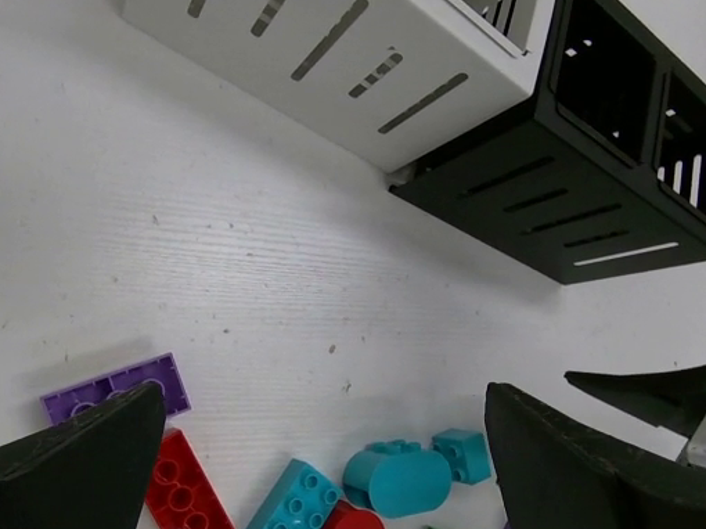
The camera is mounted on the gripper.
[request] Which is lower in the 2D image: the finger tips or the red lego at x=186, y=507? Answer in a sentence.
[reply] The red lego at x=186, y=507 is lower in the 2D image.
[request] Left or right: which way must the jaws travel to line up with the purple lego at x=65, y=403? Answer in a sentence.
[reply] With respect to the fingers, the purple lego at x=65, y=403 is located on the left.
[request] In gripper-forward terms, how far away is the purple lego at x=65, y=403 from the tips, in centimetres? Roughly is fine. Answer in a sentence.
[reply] In the gripper's forward direction, the gap from the tips to the purple lego at x=65, y=403 measures 5 cm.
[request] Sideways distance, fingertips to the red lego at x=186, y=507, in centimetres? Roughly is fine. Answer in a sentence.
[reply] Taken left-right from the claw, the red lego at x=186, y=507 is located 7 cm to the left.
